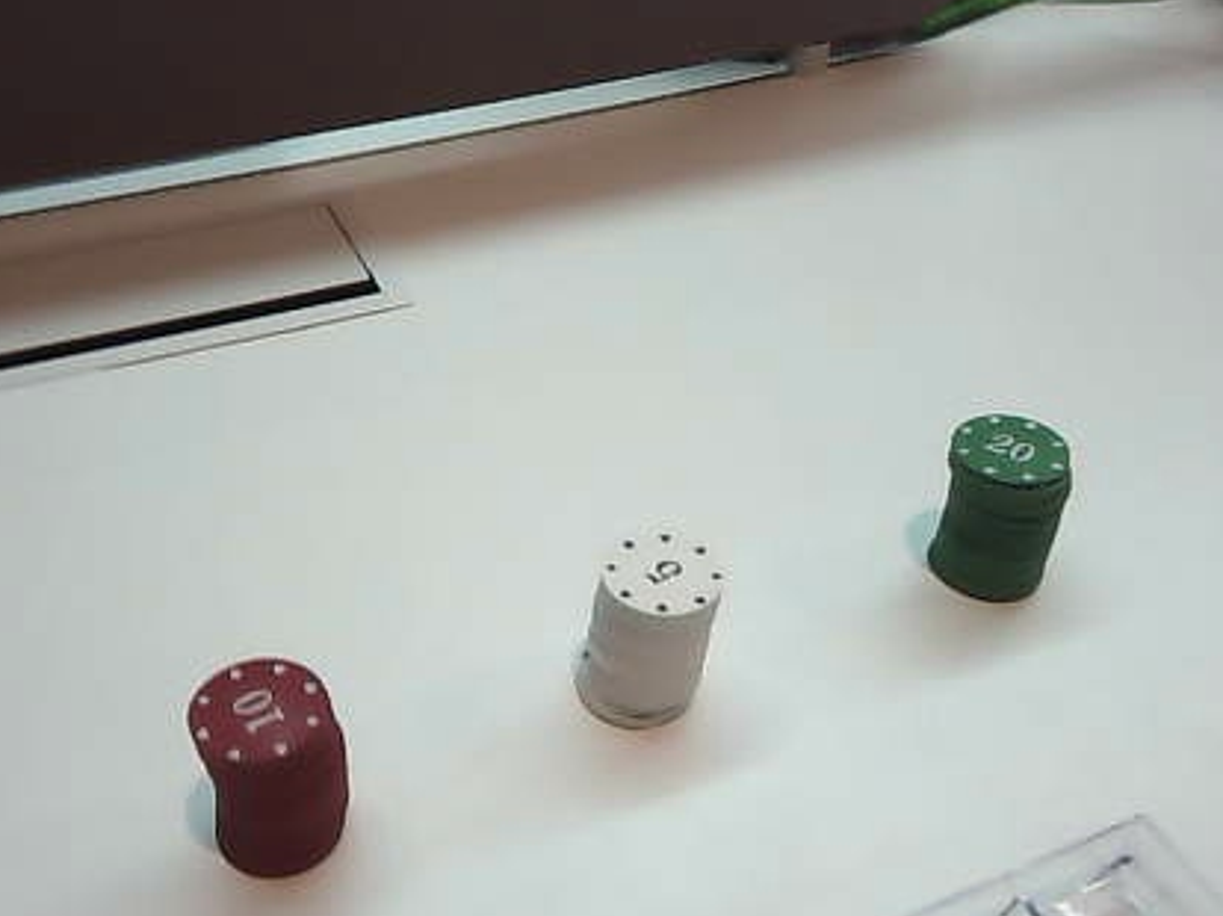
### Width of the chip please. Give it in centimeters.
3.8

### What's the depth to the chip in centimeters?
45.6

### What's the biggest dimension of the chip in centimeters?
6.4

